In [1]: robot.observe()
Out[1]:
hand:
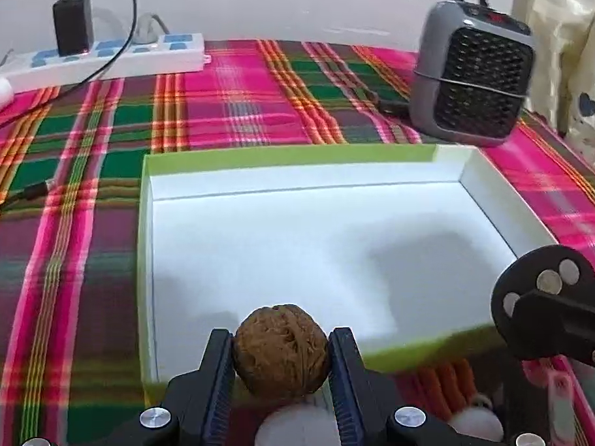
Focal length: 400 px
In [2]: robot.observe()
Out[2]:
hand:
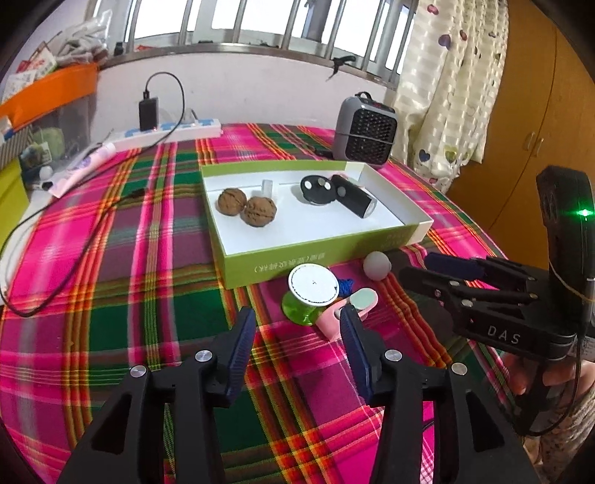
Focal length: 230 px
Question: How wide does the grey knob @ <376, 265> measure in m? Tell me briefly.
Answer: Approximately 0.025 m.

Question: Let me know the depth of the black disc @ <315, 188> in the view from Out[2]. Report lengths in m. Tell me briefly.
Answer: I'd say 0.267 m.

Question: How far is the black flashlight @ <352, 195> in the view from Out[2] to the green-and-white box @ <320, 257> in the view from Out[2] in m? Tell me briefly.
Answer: Close to 0.122 m.

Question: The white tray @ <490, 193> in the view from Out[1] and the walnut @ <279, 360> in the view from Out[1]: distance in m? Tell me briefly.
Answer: The distance is about 0.233 m.

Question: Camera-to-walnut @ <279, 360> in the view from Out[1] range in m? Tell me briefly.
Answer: 0.105 m or so.

